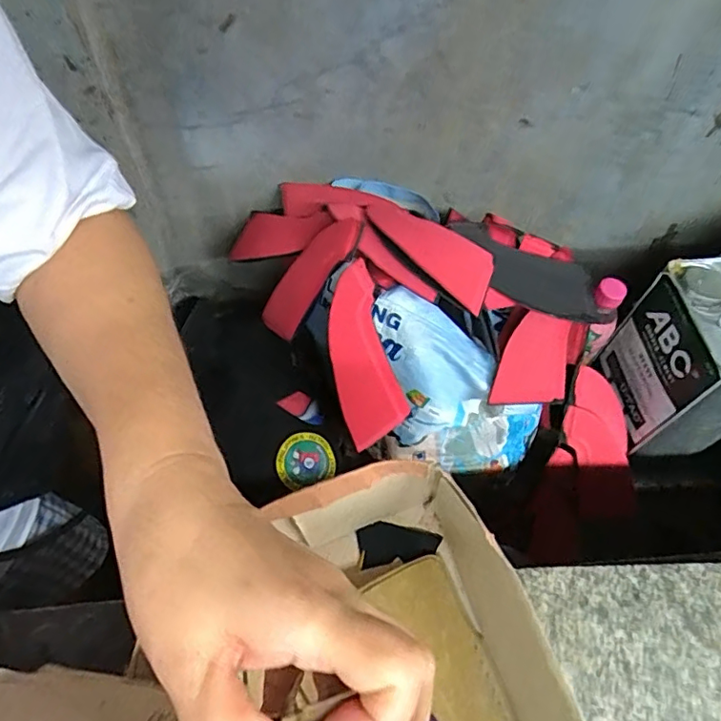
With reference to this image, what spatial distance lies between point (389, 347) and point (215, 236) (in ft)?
1.165

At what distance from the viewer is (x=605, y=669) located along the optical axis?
0.331 metres

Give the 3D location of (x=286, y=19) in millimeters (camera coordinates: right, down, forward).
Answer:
(-73, -339, 538)

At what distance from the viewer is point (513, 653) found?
0.284 m

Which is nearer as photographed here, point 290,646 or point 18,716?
point 290,646

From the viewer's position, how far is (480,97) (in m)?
0.608

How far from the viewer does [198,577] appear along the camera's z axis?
18.2 cm

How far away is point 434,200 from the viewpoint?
71.0 cm

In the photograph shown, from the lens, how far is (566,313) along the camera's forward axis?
59.4 cm

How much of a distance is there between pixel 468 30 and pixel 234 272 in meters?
0.467

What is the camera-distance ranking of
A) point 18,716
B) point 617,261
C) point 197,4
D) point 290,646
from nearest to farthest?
point 290,646 → point 18,716 → point 197,4 → point 617,261

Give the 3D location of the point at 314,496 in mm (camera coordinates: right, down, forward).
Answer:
(-25, 73, 290)

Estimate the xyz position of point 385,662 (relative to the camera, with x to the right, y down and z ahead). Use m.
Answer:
(0.008, 0.093, 0.167)

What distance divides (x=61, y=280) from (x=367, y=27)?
0.430 m

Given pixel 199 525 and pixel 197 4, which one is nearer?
pixel 199 525

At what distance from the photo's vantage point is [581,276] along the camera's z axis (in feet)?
1.954

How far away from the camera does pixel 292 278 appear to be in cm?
63.0

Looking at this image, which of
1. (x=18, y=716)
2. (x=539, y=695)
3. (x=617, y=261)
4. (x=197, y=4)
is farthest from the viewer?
(x=617, y=261)

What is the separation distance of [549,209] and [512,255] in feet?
0.466

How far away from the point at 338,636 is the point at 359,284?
1.364 ft

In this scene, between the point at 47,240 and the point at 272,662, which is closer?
the point at 272,662

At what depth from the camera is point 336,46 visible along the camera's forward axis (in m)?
0.554

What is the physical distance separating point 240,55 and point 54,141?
0.353m
